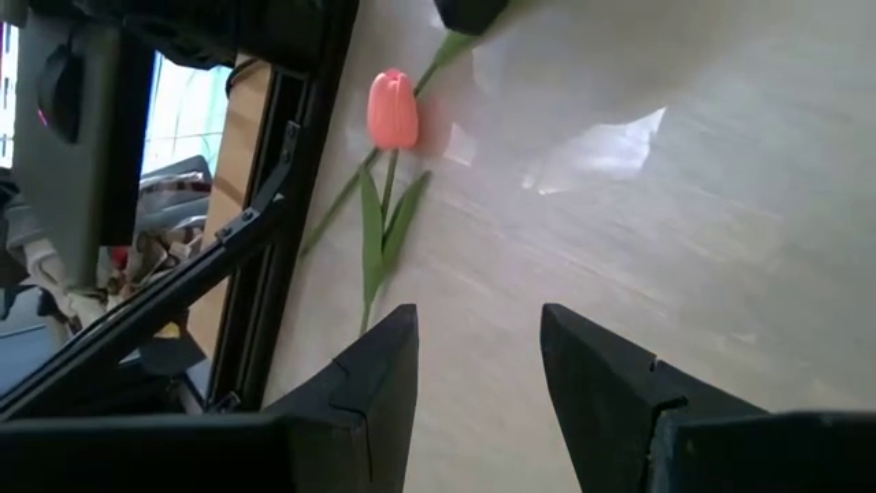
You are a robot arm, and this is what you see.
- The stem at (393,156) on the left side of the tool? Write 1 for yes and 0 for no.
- 1
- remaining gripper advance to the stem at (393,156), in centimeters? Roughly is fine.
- 21 centimeters
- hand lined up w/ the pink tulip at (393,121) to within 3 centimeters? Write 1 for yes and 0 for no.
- 0
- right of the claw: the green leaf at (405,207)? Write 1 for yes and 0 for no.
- 0
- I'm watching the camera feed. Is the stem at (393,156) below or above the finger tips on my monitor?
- above
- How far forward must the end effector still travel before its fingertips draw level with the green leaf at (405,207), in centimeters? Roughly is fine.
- 19 centimeters
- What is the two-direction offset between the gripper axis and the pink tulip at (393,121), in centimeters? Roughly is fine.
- left: 4 centimeters, up: 3 centimeters
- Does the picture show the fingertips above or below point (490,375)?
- above
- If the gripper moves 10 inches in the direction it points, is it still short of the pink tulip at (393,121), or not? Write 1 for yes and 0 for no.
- 0
